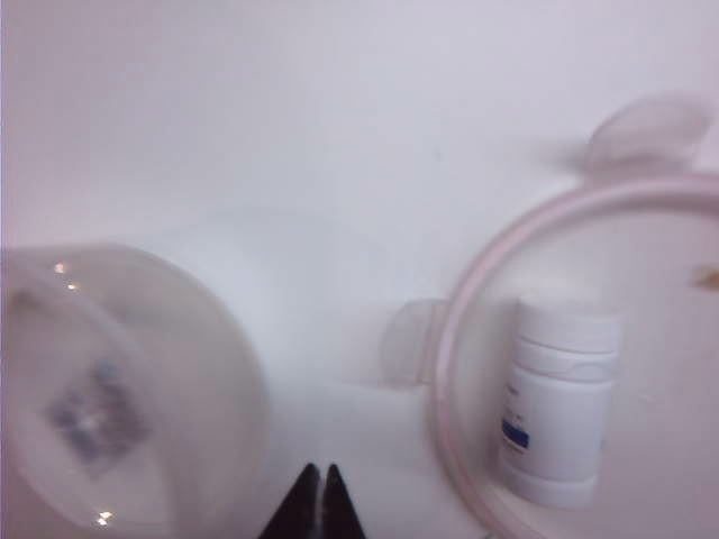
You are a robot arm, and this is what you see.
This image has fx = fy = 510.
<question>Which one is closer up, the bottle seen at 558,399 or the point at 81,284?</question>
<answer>The bottle seen at 558,399 is the nearer one.</answer>
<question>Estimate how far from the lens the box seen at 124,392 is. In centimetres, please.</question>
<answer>The camera is 23.4 cm from the box seen at 124,392.</answer>
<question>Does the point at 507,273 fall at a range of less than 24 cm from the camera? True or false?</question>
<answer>True.</answer>
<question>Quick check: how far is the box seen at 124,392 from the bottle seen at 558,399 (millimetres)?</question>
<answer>Estimated: 186 mm.</answer>
